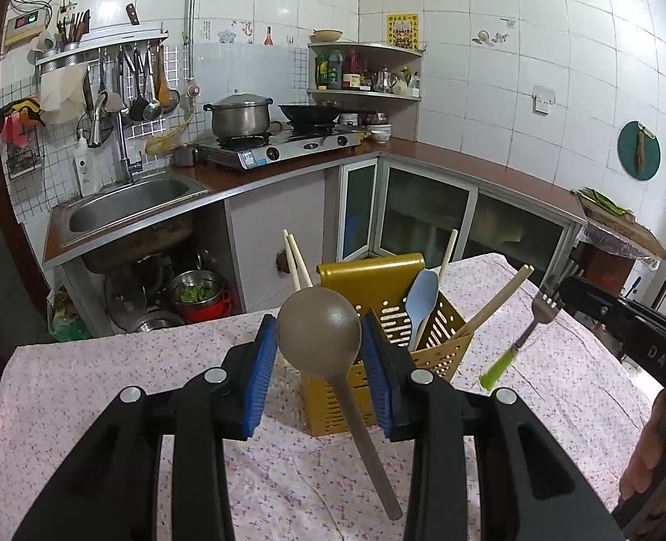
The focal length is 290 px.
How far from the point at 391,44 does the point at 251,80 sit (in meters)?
1.06

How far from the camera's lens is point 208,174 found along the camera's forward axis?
3.254ft

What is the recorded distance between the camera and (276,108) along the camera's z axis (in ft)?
4.82

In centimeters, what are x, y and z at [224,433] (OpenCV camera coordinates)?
(-2.9, 4.5, 6.6)

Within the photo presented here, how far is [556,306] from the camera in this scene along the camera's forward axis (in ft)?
0.47

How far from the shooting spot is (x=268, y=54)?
4.090 feet

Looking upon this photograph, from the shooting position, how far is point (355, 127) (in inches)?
61.54

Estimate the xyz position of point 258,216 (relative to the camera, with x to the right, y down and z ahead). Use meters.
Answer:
(-0.285, -0.205, 1.062)

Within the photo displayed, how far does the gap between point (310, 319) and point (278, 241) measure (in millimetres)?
1141

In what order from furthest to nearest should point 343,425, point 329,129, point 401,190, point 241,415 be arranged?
point 401,190
point 329,129
point 343,425
point 241,415

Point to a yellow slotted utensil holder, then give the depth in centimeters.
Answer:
(416,276), 28.1 centimeters

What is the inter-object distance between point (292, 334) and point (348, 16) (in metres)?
2.31

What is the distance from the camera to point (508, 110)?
4.265 ft

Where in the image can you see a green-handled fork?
[522,339]

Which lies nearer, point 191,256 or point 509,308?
point 509,308

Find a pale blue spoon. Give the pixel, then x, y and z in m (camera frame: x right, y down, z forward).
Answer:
(423,300), at (0.092, 0.031, 0.284)

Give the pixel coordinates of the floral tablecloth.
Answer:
[84, 390]

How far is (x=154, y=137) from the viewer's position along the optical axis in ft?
3.25

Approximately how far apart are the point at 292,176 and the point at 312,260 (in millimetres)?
545

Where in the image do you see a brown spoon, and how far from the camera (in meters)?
(317,335), 0.114 meters

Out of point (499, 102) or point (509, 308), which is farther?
point (499, 102)

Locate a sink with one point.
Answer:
(130, 206)

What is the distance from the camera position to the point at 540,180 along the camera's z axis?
4.368ft
